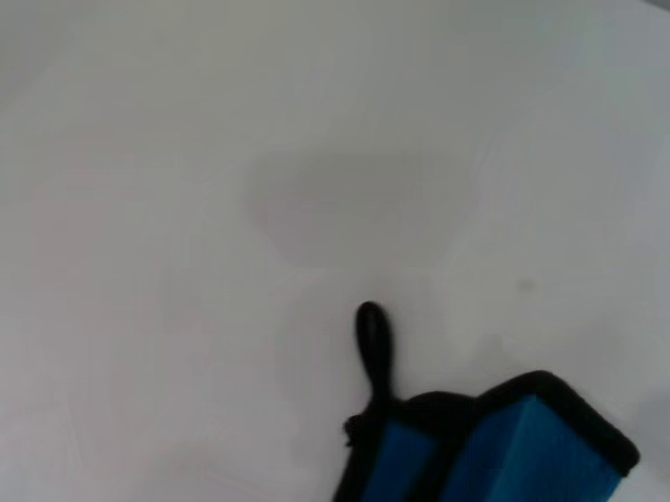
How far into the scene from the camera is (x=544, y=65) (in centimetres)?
30.5

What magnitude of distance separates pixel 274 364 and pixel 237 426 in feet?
0.095

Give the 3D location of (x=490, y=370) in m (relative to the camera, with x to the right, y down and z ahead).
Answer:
(0.058, 0.046, 0.249)

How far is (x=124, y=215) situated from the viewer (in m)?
0.300

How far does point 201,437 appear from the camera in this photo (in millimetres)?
261

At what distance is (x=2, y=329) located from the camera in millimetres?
287

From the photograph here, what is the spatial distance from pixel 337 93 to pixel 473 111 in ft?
0.214

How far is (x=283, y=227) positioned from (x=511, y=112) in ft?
0.391

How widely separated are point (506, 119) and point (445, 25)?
60 millimetres

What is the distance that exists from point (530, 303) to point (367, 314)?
6.6 centimetres

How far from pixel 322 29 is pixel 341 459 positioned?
8.08 inches

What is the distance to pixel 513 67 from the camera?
12.05 inches

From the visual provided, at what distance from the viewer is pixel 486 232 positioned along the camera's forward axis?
10.73 inches

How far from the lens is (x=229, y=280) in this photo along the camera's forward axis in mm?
283

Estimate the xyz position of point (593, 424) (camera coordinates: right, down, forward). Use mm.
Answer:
(92, 63, 234)

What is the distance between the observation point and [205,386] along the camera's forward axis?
0.268m

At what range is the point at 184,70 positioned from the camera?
0.318 meters

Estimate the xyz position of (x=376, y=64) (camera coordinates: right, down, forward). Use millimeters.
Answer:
(17, -92, 311)
